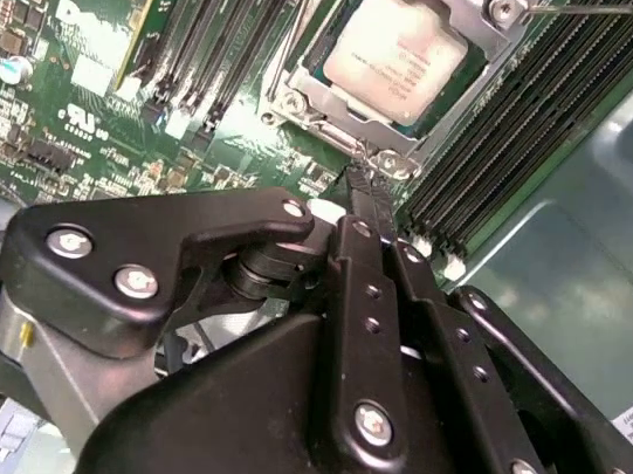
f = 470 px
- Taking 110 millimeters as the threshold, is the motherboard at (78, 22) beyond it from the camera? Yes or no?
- Yes
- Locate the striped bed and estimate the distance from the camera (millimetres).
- I can't answer that: there isn't a striped bed in the photo.
